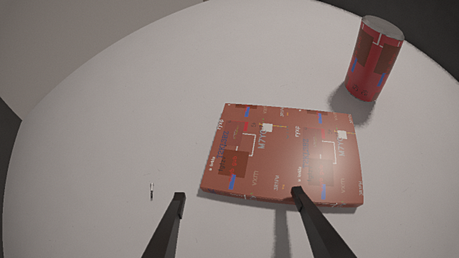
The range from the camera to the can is 17.4 cm.
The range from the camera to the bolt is 19.8 cm.
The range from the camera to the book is 18.8 cm.
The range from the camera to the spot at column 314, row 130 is 20.1 cm.
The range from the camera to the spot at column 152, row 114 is 27.9 cm.
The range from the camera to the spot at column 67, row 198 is 20.3 cm.
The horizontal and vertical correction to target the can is 18.1 cm to the right and 12.8 cm up.
